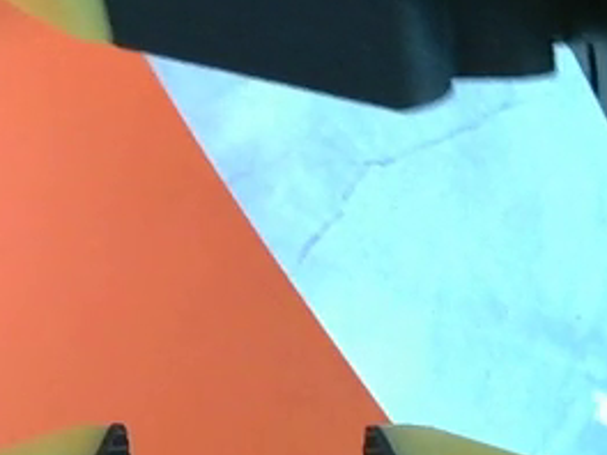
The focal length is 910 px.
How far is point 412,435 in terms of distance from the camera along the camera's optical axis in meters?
0.088

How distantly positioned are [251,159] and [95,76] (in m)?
0.041

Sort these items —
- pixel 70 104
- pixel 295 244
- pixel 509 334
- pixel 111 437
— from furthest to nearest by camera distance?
pixel 509 334, pixel 295 244, pixel 70 104, pixel 111 437

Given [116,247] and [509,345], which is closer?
[116,247]

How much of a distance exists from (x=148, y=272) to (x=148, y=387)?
0.83 inches

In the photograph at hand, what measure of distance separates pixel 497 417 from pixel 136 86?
0.170 metres

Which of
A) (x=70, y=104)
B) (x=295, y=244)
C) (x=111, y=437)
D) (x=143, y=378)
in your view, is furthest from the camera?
(x=295, y=244)

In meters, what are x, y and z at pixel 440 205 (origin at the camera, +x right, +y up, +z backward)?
(0.033, 0.006, -0.224)

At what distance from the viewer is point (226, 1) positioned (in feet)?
0.286

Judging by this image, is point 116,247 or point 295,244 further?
point 295,244

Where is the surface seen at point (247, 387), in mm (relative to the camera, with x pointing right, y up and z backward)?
(-11, -31, -180)

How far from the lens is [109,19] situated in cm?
9.0

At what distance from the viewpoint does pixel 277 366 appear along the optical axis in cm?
18.6

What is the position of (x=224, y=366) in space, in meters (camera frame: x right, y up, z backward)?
(-0.015, -0.026, -0.175)

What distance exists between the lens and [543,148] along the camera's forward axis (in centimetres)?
25.8

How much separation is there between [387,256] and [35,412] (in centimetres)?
9.4

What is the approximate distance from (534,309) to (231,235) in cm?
13.6

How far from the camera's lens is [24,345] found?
0.456ft

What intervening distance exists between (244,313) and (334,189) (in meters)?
0.034

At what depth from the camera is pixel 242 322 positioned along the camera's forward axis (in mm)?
175

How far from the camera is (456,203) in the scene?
0.229 meters

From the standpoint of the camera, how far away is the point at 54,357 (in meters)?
0.144
